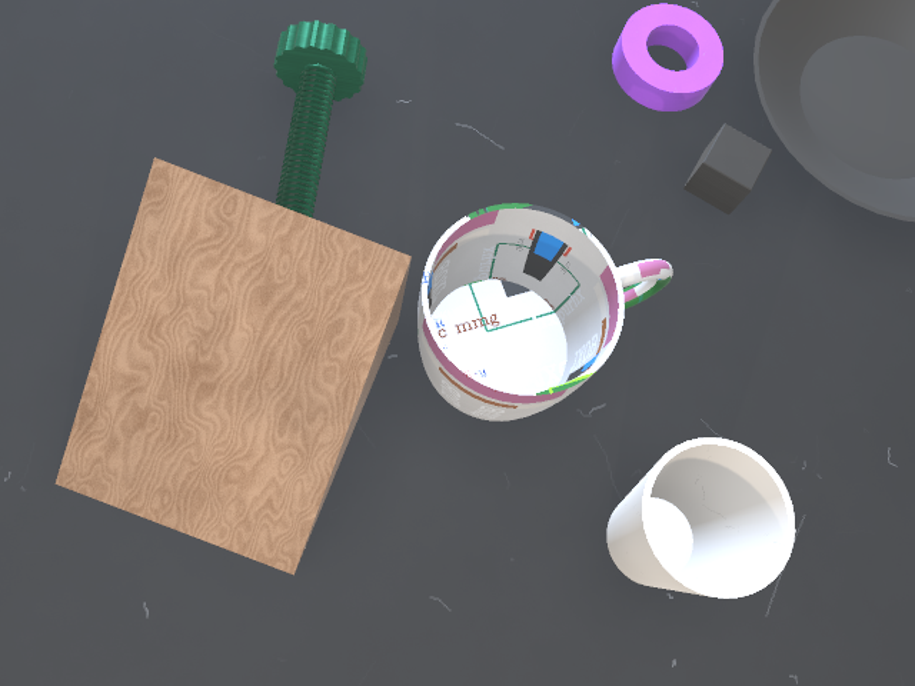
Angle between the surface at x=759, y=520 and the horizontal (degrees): 83
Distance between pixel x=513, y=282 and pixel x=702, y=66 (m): 0.175
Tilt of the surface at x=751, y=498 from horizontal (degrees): 83
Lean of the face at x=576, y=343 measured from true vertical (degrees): 9
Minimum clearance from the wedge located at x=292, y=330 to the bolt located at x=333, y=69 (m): 0.015
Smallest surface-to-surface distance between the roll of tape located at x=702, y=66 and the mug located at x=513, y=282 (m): 0.124
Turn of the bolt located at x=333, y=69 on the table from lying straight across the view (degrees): 84
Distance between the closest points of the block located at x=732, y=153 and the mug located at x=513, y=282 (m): 0.077
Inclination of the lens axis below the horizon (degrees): 70
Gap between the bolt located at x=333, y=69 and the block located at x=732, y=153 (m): 0.188
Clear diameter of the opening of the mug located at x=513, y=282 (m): 0.086
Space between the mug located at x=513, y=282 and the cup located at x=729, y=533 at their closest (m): 0.046
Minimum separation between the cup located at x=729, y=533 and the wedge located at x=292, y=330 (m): 0.128
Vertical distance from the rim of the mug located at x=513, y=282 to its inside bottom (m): 0.071
